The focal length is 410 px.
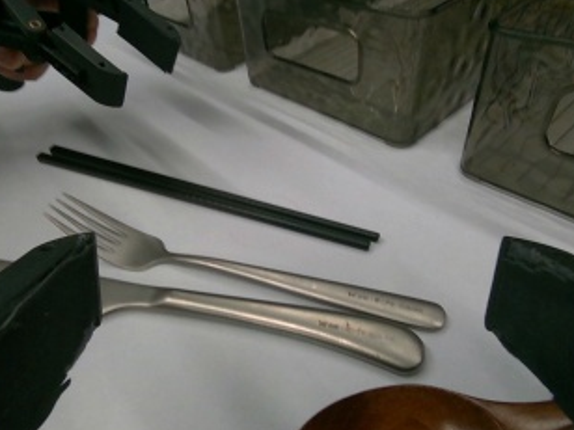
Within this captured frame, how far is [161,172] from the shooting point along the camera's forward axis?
0.827 ft

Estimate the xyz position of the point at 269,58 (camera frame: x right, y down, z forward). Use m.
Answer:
(-0.013, -0.110, 0.285)

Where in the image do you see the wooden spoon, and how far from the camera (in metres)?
(423, 414), 0.132 metres

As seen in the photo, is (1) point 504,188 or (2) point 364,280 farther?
(1) point 504,188

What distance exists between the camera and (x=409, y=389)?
0.440 feet

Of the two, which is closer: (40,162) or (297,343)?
(297,343)

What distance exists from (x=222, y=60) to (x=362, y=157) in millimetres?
168

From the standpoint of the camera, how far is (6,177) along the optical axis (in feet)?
0.881

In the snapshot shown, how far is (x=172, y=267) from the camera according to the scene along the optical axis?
0.641 feet

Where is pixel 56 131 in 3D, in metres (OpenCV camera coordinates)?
(-0.185, -0.067, 0.308)

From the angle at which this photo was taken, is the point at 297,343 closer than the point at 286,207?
Yes

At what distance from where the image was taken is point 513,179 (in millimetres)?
201

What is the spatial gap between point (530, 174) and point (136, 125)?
25.2cm

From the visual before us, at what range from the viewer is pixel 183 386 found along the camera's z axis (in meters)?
0.152

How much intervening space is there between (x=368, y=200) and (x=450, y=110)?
0.089 m

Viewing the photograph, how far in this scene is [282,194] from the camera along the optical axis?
0.740ft

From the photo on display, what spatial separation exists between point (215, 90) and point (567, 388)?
30.0 cm

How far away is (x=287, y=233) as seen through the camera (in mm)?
204
